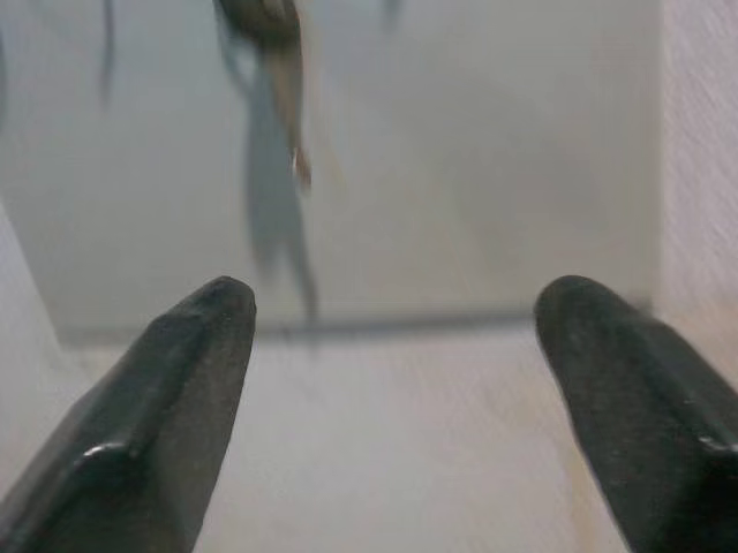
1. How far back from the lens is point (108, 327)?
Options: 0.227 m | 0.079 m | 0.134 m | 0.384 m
0.227 m
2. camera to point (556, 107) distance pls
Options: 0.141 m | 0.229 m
0.141 m
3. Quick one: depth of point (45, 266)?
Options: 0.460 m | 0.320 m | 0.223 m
0.223 m
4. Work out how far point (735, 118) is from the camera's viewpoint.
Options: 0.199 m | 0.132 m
0.132 m
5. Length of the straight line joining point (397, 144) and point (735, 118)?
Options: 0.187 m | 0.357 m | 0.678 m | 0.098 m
0.098 m
